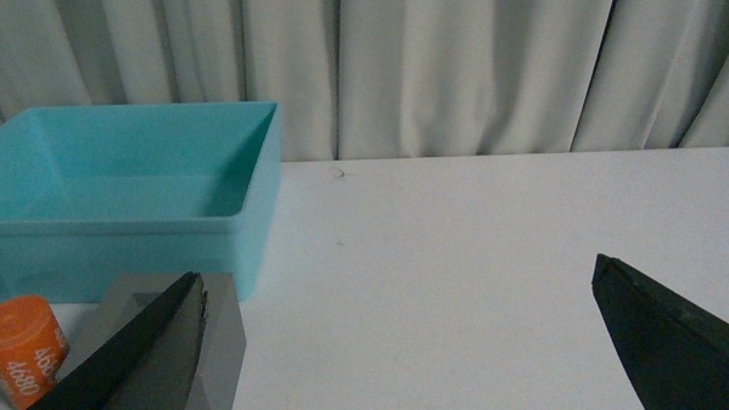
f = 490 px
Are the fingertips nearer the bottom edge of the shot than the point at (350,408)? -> no
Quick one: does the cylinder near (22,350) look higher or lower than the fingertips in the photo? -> lower
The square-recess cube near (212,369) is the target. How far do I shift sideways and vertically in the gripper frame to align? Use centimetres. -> left: 9.1 and down: 20.0
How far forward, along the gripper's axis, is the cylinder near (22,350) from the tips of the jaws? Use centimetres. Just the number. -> 14.0
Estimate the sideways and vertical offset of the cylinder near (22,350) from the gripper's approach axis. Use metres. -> left: 0.221 and down: 0.198
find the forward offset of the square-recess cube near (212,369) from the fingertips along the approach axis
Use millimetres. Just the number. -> 129
